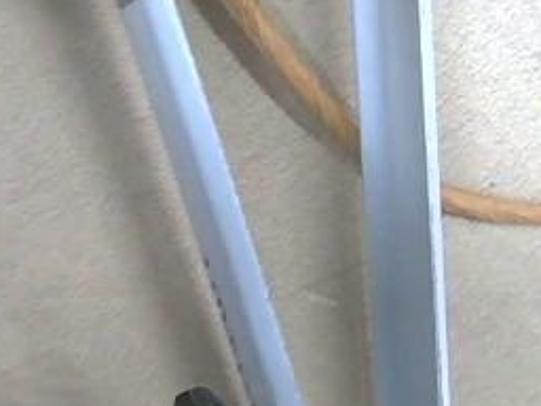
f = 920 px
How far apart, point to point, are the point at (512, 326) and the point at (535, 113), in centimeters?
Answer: 3.9 centimeters
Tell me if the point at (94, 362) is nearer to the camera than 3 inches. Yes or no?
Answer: No
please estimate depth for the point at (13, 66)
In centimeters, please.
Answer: 17.1 centimeters
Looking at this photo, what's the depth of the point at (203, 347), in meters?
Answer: 0.178 meters
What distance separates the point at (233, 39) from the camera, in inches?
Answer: 6.9 inches
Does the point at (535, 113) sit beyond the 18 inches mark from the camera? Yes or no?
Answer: No
